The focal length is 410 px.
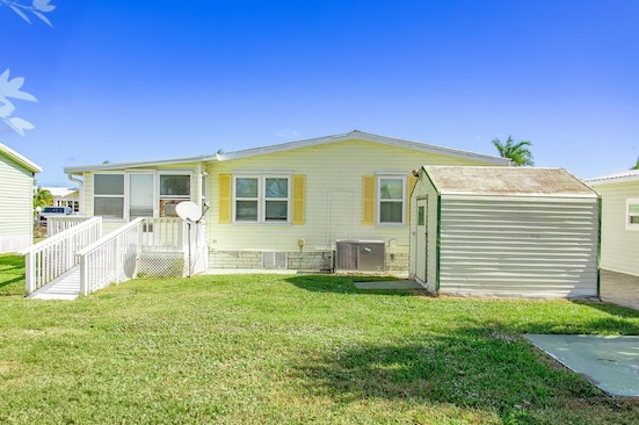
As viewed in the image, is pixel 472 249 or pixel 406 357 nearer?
pixel 406 357

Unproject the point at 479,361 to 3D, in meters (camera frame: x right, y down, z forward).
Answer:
(1.69, 1.58, 4.42)

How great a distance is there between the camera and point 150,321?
5780 millimetres

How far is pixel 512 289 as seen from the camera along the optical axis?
8.24 meters

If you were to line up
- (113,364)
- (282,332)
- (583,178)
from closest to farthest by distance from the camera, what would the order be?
1. (113,364)
2. (282,332)
3. (583,178)

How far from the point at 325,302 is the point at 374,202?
16.7 ft

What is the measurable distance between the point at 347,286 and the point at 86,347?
18.0 ft

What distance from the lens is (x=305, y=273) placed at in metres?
11.2

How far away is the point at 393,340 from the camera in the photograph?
201 inches

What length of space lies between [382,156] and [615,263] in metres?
7.65

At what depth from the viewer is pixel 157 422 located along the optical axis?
2.98 meters

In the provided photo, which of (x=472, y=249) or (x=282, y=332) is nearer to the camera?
(x=282, y=332)

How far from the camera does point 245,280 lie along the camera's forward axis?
9.46 metres

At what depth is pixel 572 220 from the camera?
8262mm

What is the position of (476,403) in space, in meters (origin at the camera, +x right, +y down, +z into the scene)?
(1.29, 1.58, 3.45)

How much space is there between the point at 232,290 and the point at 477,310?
14.9 feet

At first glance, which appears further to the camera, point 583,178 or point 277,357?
point 583,178

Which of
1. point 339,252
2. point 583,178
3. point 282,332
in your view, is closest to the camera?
point 282,332

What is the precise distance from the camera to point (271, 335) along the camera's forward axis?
205 inches

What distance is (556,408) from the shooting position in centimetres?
343

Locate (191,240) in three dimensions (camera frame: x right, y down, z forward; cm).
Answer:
(-326, 73, 1037)

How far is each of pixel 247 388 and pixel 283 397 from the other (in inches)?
14.4

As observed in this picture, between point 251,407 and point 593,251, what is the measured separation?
25.5 ft
